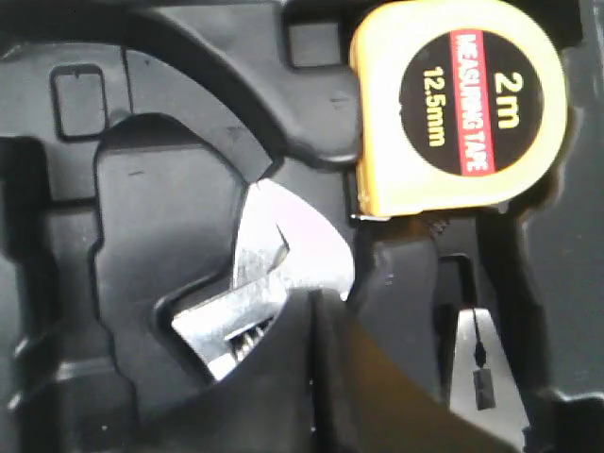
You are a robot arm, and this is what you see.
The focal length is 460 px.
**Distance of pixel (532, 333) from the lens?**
I'd say 133 mm.

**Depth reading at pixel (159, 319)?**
Estimated at 121 mm.

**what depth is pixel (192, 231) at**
The camera is 121 mm from pixel (192, 231).

